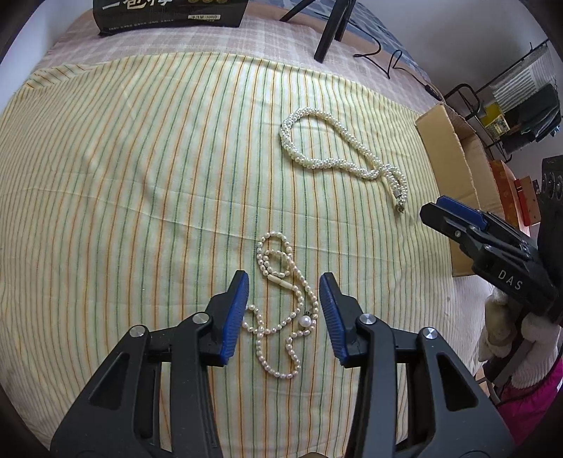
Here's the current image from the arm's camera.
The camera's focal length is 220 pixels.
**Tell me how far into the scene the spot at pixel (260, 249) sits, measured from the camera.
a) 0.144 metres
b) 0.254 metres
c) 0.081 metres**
a)

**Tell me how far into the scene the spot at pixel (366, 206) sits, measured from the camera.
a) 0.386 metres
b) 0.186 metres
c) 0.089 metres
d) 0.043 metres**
b)

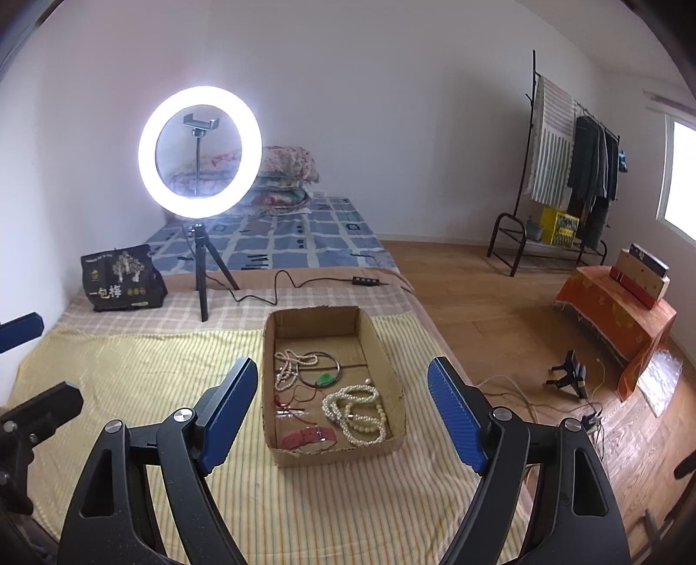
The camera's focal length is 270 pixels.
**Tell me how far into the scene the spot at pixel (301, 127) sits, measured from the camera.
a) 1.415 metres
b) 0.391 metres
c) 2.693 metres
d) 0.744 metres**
a)

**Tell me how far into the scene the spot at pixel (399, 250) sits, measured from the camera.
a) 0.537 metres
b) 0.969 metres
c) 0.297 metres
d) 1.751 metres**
d)

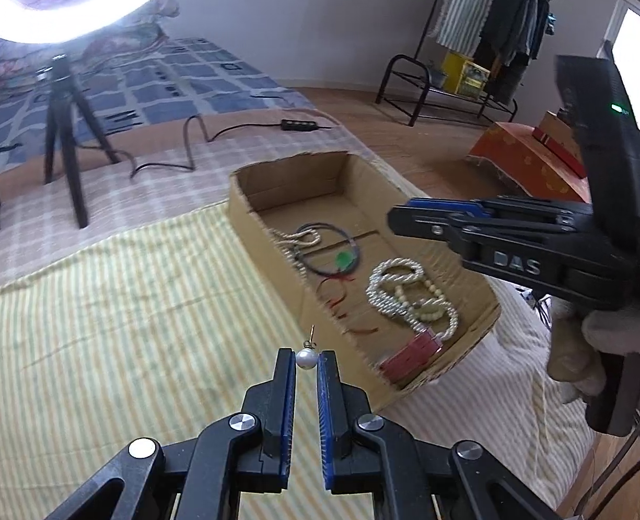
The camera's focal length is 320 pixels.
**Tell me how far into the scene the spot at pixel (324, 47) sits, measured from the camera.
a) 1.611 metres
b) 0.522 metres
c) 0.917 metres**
a)

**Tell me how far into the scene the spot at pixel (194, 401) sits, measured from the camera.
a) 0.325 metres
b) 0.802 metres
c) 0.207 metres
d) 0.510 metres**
c)

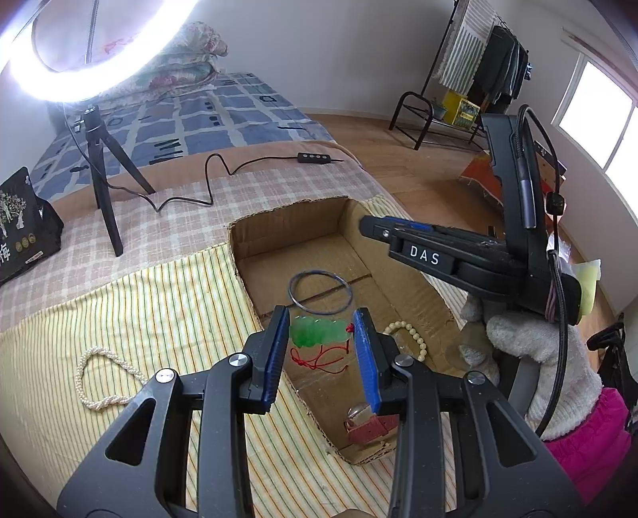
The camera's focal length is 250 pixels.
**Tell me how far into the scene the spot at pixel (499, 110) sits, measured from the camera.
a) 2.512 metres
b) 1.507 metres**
b)

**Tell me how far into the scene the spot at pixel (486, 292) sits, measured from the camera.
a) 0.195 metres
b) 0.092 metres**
b)

